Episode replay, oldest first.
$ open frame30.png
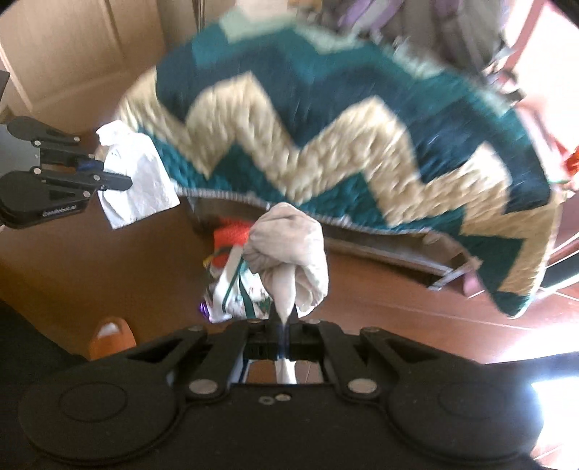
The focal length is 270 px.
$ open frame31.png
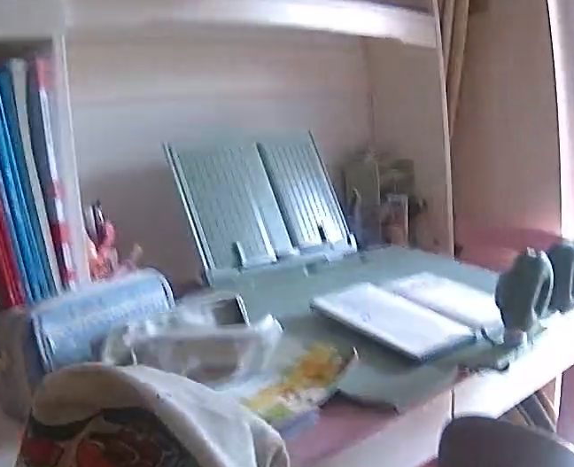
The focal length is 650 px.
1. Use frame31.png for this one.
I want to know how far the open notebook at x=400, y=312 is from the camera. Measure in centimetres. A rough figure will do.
78 centimeters.
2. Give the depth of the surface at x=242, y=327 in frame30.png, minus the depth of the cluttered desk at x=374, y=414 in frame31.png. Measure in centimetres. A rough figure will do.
-52 centimeters.
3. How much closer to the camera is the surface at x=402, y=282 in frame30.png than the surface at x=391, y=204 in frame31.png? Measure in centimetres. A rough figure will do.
72 centimeters.
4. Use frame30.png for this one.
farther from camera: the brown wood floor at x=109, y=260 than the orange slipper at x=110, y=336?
Yes.
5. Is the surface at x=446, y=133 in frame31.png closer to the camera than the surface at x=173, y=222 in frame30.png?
No.
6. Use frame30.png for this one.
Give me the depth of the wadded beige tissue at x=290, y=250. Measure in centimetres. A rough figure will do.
12 centimeters.
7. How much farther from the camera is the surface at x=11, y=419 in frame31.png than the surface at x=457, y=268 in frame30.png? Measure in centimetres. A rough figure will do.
11 centimeters.
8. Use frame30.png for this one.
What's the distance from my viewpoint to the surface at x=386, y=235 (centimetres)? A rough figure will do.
48 centimeters.
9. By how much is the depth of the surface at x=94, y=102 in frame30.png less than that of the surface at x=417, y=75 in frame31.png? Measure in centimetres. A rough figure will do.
64 centimeters.
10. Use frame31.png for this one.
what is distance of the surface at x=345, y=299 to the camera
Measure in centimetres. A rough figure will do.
81 centimeters.
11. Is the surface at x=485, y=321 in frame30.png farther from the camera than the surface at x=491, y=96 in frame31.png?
No.
